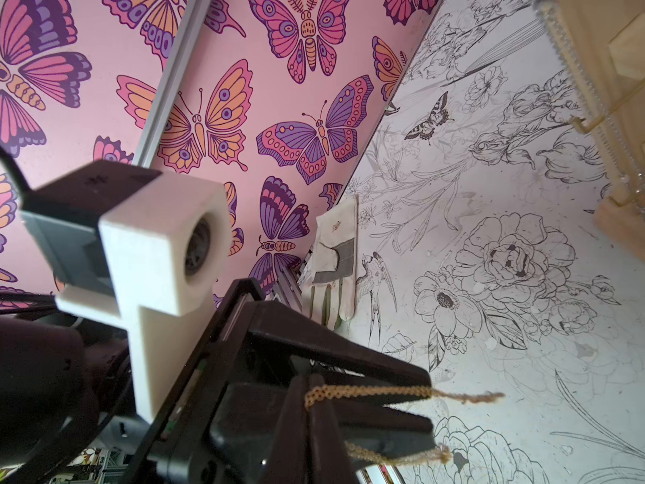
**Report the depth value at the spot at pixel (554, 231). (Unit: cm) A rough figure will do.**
29 centimetres

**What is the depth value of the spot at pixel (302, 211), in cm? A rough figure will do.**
69 centimetres

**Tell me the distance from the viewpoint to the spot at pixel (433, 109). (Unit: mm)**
475 millimetres

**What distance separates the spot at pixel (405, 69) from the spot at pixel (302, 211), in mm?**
370 millimetres

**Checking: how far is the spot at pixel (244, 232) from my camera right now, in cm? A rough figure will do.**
65 centimetres

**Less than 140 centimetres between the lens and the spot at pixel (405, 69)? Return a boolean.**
true

